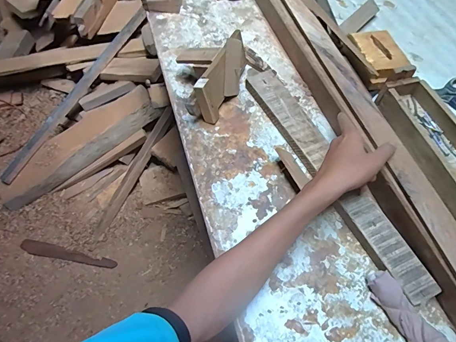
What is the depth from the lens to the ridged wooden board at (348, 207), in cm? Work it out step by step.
Edges: (253, 68), (425, 302)
Actual size across the view ~ 41.6 cm
Size in pixels = sqrt((425 - 253)**2 + (302 - 68)**2) = 290 px
Focal length ~ 310 px
Distance from the camera = focal length * actual size / size in pixels = 310 * 41.6 / 290 = 44.5 cm
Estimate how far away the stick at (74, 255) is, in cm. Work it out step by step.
Edges: (19, 245), (117, 262)
Actual size across the view ~ 37.2 cm
Size in pixels = sqrt((117 - 19)**2 + (262 - 245)**2) = 99 px
Distance from the camera = focal length * actual size / size in pixels = 310 * 37.2 / 99 = 116.5 cm
